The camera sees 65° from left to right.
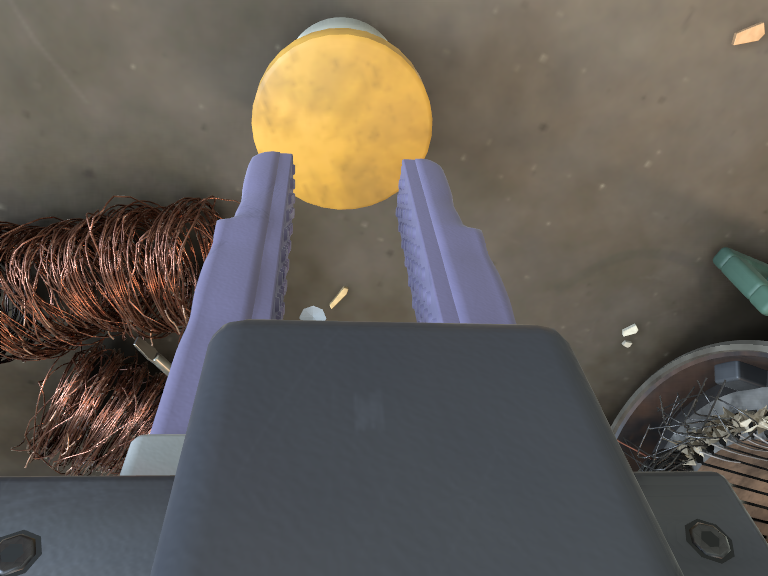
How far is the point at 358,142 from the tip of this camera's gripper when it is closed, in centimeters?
4.5

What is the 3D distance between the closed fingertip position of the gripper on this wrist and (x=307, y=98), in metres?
0.047

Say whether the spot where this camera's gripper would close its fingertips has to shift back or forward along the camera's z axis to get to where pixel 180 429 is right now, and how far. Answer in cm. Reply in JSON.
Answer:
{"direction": "back", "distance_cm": 8.6}

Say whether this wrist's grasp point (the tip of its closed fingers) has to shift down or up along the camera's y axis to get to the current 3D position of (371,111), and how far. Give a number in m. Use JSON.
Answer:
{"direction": "up", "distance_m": 0.030}

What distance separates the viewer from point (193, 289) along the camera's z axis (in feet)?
1.013

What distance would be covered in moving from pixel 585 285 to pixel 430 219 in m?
0.214

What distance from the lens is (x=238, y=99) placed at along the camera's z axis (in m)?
0.254

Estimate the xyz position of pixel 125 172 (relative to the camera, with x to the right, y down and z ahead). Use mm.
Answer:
(-116, -52, 270)

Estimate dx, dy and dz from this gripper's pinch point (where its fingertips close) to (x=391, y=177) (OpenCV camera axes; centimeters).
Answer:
(1.3, -1.1, 4.8)

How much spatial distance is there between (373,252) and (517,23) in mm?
123

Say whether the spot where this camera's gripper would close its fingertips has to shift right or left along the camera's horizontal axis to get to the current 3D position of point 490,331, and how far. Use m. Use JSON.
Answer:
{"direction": "right", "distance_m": 0.019}

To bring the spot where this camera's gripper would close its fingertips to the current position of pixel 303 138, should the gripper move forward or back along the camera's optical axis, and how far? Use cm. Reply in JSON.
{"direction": "forward", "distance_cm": 3.7}

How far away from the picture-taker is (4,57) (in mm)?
239

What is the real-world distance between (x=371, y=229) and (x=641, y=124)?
0.133 metres

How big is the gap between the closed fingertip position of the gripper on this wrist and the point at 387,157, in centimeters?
4.8

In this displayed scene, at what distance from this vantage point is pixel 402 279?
12.37 inches

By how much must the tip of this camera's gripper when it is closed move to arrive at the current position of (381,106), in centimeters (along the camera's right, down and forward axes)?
(0.9, -3.1, 3.3)

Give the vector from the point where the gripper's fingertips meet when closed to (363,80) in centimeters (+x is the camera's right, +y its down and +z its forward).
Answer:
(0.4, -3.8, 2.8)

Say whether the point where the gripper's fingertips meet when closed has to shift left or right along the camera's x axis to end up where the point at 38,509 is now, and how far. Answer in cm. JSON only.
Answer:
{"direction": "left", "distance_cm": 2.3}

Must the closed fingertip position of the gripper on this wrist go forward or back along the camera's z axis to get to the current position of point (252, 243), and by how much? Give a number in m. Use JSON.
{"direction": "back", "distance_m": 0.046}
